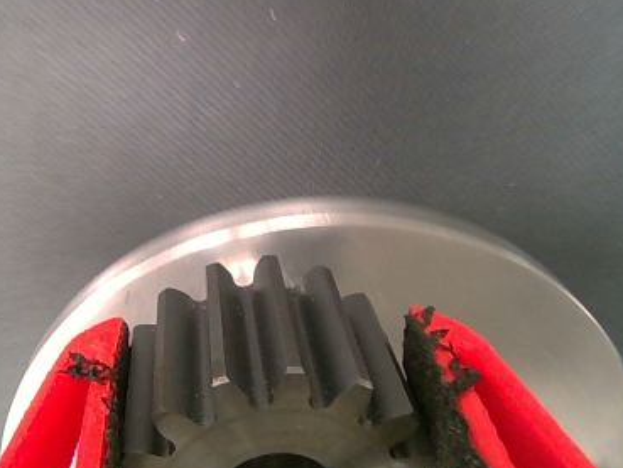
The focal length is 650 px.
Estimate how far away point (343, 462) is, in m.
0.081
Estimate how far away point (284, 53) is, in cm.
10.9
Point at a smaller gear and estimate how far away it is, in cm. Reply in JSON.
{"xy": [260, 431], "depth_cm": 7.8}
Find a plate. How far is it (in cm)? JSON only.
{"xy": [509, 304], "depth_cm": 12.4}
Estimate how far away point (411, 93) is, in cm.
11.2
